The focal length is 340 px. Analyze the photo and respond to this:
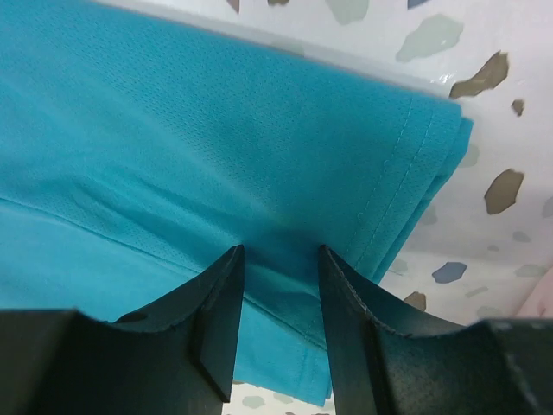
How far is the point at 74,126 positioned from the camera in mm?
147

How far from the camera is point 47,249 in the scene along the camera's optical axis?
0.617ft

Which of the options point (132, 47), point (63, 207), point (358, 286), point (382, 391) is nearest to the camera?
point (382, 391)

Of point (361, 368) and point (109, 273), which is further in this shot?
point (109, 273)

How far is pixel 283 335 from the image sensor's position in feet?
0.61

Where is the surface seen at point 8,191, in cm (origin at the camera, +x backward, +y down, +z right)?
(-16.5, -1.1, -13.5)

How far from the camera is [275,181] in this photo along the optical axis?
0.455 ft

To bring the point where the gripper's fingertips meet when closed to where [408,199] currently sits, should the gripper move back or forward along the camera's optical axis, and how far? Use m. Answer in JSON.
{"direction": "back", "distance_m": 0.020}

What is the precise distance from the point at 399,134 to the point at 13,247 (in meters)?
0.21

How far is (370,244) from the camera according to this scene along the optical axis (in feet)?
0.47

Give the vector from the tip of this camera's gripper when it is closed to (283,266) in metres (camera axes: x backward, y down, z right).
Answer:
(-0.012, 0.008, 0.002)

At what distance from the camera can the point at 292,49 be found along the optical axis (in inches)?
4.70

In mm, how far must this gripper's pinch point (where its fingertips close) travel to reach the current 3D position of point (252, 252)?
17

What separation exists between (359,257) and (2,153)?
0.17 m

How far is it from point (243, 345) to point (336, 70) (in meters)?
0.15

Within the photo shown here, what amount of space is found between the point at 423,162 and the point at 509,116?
0.03 metres

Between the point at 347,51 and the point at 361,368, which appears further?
the point at 347,51

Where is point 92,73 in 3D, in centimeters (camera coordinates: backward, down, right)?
(-13.0, -5.4, -7.4)

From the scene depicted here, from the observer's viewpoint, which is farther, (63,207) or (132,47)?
(63,207)

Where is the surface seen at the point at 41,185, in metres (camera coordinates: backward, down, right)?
(-0.164, -0.013, -0.118)

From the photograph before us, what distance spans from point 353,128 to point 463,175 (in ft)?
0.16

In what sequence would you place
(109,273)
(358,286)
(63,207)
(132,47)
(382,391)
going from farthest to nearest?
(109,273) > (63,207) > (132,47) > (358,286) > (382,391)

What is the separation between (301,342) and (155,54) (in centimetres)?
15.4

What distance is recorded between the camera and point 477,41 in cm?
10.9

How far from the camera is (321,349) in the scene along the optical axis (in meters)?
0.18

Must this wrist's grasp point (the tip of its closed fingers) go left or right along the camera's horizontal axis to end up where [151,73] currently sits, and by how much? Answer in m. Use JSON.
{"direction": "left", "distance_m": 0.048}

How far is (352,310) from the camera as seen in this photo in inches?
3.15
